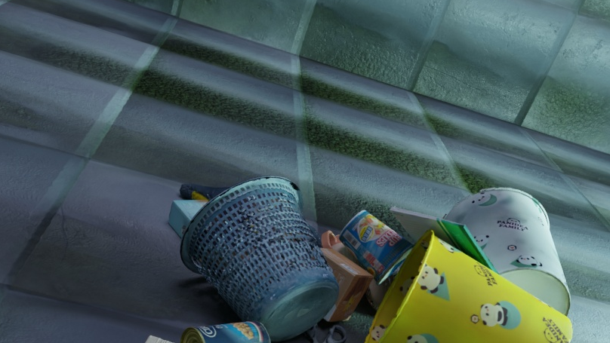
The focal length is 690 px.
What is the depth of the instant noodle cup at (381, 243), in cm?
122.1
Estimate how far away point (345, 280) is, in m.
1.153
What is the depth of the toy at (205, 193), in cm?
136.0
